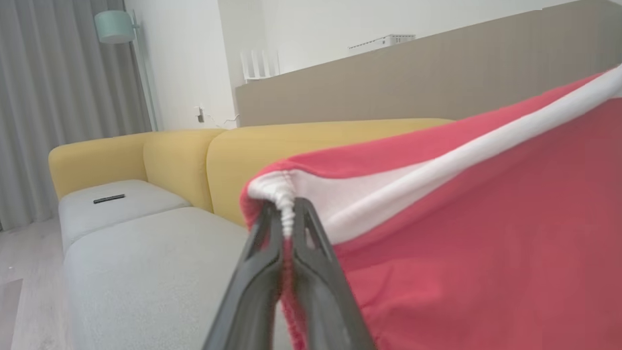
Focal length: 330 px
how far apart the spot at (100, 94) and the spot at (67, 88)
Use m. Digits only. 0.27
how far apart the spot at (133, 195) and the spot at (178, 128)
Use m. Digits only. 1.01
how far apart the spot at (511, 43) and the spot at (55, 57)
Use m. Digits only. 3.44
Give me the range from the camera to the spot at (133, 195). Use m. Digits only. 1.71
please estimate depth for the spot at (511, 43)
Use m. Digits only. 0.76
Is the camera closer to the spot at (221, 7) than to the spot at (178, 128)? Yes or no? Yes.
